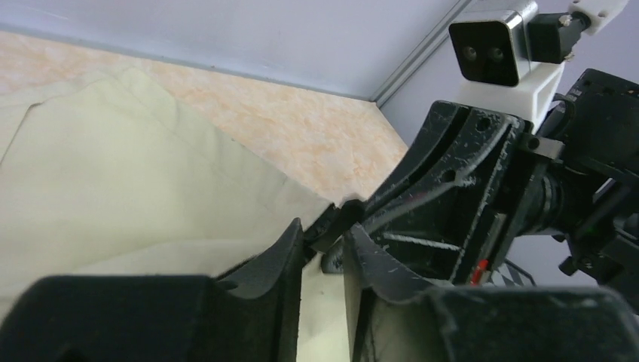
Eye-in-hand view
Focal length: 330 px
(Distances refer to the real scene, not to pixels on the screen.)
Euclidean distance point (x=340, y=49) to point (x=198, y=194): 16 inches.
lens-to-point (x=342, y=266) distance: 7 inches.
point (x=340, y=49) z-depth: 23 inches.
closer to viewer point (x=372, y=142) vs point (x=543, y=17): Point (x=543, y=17).
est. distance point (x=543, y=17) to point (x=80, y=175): 12 inches.
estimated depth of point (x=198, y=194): 11 inches.
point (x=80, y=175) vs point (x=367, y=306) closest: Point (x=367, y=306).
